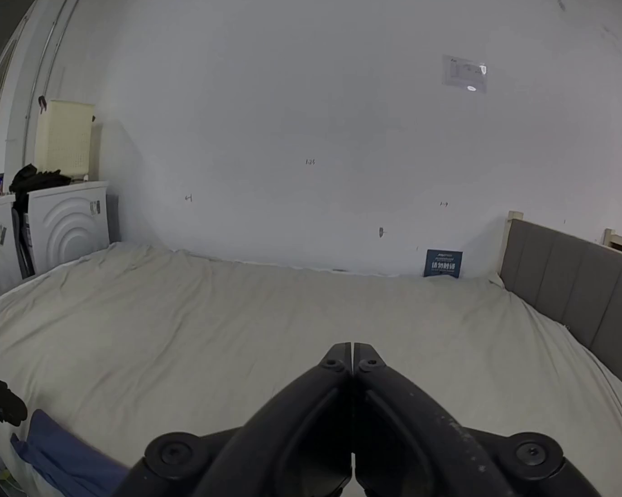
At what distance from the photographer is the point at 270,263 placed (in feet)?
4.105

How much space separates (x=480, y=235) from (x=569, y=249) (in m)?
0.523

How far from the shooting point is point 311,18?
911 millimetres

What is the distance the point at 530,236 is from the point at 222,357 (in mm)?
1089

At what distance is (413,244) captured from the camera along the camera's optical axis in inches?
43.28

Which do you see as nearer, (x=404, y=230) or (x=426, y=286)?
(x=426, y=286)

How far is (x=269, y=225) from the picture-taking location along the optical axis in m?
1.207

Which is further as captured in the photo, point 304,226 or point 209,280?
point 304,226

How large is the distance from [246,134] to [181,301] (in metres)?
0.797

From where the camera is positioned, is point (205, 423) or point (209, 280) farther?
point (209, 280)

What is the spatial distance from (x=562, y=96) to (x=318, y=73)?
4.299 feet

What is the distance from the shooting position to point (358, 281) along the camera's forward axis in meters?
1.013

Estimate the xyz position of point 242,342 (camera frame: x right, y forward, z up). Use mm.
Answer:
(-168, 584, -223)

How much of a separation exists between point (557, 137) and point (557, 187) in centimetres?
27.3

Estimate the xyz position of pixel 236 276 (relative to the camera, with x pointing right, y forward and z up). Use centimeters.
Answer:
(-29.3, 98.1, -11.1)

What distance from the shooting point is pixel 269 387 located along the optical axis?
45.4 cm

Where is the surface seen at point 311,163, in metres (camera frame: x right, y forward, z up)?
(-0.004, 1.098, 0.372)

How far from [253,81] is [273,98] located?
149 millimetres

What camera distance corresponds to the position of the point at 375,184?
1.067m

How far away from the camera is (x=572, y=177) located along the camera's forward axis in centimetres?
82.2

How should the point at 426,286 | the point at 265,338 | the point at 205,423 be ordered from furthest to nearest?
the point at 426,286
the point at 265,338
the point at 205,423

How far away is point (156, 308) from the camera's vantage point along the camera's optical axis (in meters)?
0.677

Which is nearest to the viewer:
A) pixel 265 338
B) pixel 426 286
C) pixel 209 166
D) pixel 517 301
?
pixel 265 338
